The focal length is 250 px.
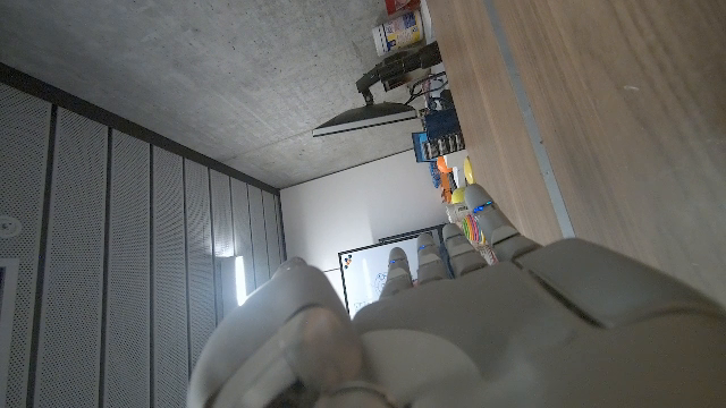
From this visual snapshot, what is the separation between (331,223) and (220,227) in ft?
3.18

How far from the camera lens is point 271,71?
125.9 centimetres

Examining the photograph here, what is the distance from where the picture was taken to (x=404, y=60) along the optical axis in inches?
27.21

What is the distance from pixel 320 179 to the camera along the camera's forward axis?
2582 millimetres

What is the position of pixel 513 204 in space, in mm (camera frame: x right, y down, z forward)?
(188, -14, 316)

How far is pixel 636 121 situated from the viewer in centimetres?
12.7

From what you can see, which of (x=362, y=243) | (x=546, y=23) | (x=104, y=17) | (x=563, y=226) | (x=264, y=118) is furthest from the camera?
(x=362, y=243)

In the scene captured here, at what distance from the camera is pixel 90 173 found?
3.875 ft

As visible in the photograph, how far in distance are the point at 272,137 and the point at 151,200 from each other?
2.605 ft

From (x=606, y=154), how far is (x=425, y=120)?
24.60 inches

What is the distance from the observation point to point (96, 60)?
3.440 feet

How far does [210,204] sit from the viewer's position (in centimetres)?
180.3

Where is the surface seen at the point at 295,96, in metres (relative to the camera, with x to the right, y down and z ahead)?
(-0.399, -0.639, 1.459)

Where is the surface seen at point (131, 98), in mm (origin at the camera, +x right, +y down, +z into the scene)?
(-1164, -544, 1255)

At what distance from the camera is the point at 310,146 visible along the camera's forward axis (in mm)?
1999

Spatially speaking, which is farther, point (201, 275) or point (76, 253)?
point (201, 275)

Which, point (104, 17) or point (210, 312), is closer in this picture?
point (104, 17)

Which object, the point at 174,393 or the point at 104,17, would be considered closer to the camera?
the point at 104,17

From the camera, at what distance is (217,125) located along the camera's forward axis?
5.109ft

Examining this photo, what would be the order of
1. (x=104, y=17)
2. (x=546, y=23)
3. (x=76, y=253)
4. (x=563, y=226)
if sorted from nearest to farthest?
(x=546, y=23)
(x=563, y=226)
(x=104, y=17)
(x=76, y=253)

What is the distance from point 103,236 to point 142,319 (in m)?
0.41

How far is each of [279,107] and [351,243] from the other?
1.27m

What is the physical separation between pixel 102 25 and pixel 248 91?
54.7 centimetres
